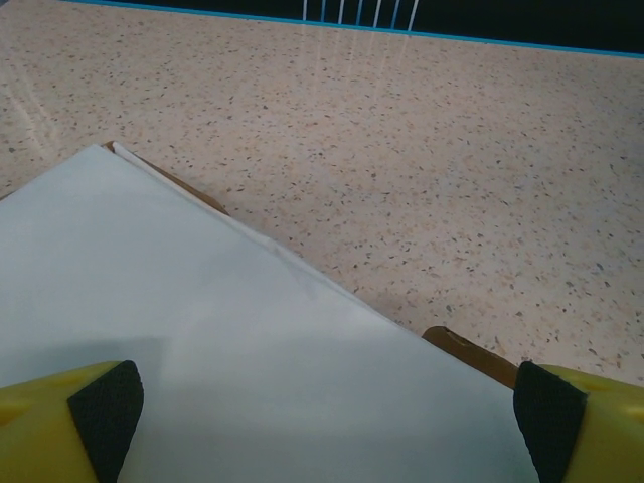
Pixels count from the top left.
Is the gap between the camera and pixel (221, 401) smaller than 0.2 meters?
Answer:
yep
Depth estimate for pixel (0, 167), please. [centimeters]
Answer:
22.0 centimeters
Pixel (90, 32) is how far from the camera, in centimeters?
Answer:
32.4 centimeters
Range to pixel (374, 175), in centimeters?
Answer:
24.6 centimeters
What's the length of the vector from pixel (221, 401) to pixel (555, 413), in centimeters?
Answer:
7.5 centimeters
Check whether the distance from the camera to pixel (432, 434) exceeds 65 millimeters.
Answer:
yep
